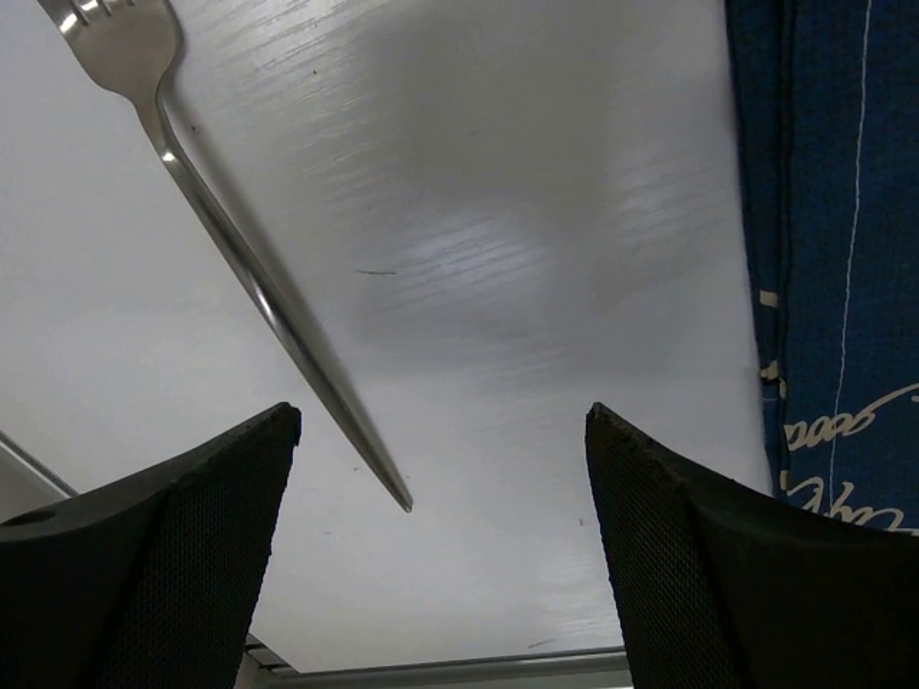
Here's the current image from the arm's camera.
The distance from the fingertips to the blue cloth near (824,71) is 11.7 cm.
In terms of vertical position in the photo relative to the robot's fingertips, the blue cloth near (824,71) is further up.
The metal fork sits 12.6 cm from the camera.
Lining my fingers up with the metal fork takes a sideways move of 7.1 cm to the left.
